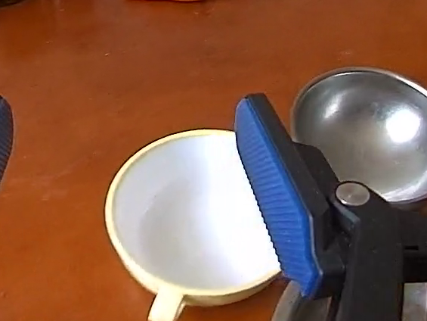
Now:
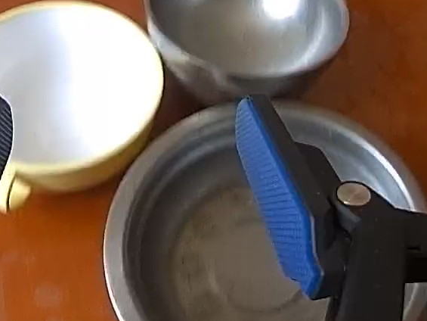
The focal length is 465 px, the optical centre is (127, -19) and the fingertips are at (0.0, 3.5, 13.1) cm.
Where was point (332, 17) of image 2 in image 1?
out of view
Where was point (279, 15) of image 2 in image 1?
[401, 139]
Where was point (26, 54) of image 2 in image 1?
[176, 179]
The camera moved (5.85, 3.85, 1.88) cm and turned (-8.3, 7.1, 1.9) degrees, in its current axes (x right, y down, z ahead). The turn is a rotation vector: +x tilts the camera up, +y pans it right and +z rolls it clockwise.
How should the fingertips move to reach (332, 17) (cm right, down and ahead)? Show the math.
Match in image 1: out of view, so can't triangulate
Depth by eye ≈ 24.9 cm
Right of the camera ≈ 11.8 cm
Down from the camera ≈ 2.0 cm
From the fingertips = (right, down, depth) − fingertips = (11.8, 2.0, 24.9) − (0.0, 3.5, 13.1) = (11.8, -1.5, 11.8) cm
If I closed now, would that point be between the fingertips? no
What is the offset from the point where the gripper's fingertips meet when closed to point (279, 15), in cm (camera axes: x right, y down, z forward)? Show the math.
Match in image 1: (401, 139)
Lens distortion: too large to triangulate
Depth by eye ≈ 28.2 cm
Right of the camera ≈ 9.6 cm
Down from the camera ≈ 2.1 cm
From the fingertips = (right, down, depth) − fingertips = (9.6, 2.1, 28.2) − (0.0, 3.5, 13.1) = (9.6, -1.4, 15.1) cm
If I closed now, would that point be between the fingertips? no
